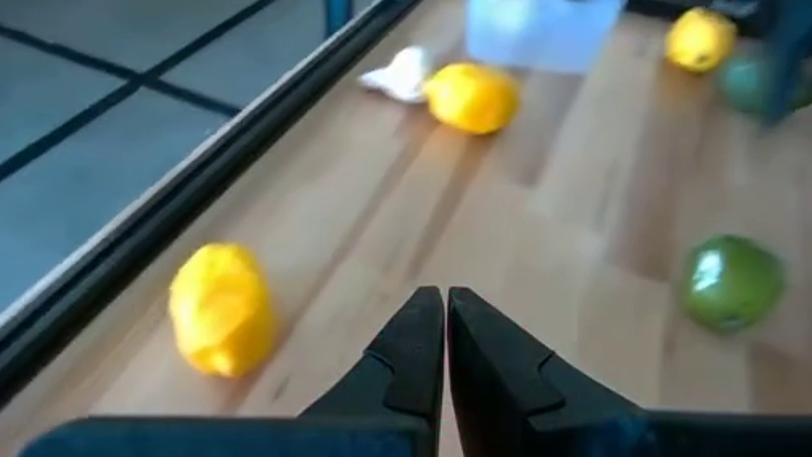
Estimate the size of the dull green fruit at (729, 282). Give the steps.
Physical span ≈ 5.0 cm
Edge pixels: (703, 324), (755, 243)
Span in the image = sqrt((755 - 703)^2 + (324 - 243)^2) = 96 px
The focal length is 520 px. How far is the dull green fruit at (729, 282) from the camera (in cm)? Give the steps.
Depth = focal length * physical span / span in the image = 520 * 5.0 / 96 = 27.1 cm
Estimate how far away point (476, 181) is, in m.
0.358
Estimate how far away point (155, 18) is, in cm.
230.6
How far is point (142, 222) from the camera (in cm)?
29.5
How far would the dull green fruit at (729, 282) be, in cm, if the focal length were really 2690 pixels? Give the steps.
Depth = focal length * physical span / span in the image = 2690 * 5.0 / 96 = 140.1 cm
